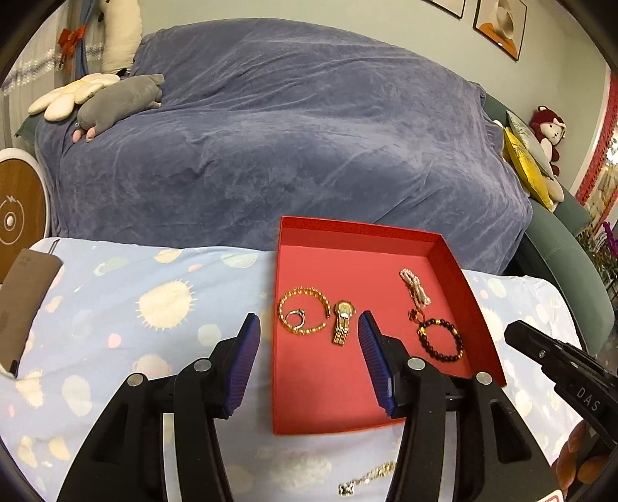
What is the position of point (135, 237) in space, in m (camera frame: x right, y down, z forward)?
(-0.627, -0.079, 0.691)

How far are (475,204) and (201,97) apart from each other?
120.3 cm

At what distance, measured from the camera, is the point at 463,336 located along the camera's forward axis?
0.825 feet

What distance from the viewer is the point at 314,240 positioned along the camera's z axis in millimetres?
320

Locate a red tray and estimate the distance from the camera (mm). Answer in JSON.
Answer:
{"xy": [309, 386], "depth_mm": 204}

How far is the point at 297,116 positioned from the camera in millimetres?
757

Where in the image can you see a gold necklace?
(367, 479)

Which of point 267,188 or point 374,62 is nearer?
point 267,188

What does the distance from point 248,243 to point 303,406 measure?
61.3cm

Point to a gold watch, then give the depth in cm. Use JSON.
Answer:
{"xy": [342, 320], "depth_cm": 25.0}

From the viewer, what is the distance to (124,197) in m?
0.602

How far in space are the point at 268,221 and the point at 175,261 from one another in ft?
1.516

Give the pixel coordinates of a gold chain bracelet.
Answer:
(304,311)

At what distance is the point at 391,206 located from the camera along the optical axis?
2.324 feet

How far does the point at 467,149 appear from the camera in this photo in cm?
87.9

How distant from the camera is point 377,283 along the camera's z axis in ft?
0.998

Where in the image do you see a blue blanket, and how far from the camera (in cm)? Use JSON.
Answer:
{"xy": [290, 135], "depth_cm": 63.4}

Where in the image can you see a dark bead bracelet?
(442, 340)

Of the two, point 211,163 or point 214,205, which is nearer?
point 211,163

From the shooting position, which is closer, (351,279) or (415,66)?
(351,279)

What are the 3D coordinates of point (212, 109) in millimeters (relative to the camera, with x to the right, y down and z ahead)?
(-384, -589, 749)

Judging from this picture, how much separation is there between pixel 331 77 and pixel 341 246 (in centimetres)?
89.1

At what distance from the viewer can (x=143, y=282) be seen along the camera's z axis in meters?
0.236
